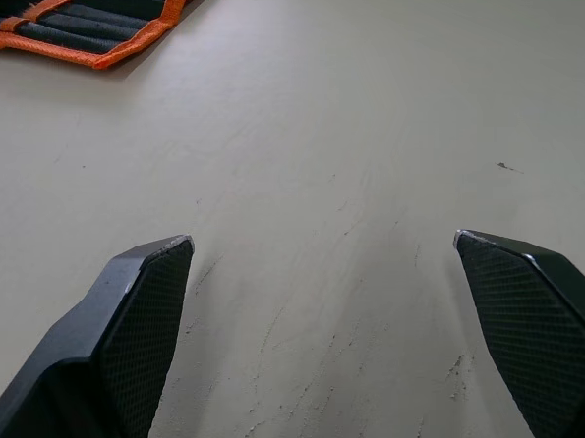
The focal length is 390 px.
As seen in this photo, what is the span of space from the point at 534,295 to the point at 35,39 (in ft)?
0.799

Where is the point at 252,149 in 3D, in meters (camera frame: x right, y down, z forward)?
(-0.016, -0.028, 0.153)

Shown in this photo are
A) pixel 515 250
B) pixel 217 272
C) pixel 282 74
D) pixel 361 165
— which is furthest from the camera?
pixel 282 74

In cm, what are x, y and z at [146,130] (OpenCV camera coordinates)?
(-6.1, -3.7, 15.9)

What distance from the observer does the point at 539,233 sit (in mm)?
126

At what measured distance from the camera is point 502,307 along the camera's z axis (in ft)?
0.268

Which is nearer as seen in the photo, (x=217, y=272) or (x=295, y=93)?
(x=217, y=272)

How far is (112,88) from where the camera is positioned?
0.177 m

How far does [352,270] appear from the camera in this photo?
0.119m

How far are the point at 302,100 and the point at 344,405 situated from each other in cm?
12.6

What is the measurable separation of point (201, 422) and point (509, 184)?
12.9cm

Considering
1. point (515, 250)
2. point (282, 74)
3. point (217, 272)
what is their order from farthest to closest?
point (282, 74)
point (217, 272)
point (515, 250)

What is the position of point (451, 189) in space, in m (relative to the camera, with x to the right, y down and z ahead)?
(0.058, -0.011, 0.139)

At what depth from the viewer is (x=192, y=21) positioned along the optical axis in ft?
0.702

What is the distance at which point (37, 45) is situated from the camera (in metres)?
0.188

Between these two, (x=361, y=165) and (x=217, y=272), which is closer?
(x=217, y=272)

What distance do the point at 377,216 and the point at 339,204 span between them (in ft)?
0.044

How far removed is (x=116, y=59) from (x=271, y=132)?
91 mm

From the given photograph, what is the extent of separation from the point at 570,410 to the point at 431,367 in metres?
0.040

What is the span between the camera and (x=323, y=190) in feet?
0.457

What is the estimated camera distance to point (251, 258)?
0.121 metres

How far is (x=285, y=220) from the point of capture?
0.131 metres

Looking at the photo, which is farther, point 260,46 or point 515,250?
point 260,46
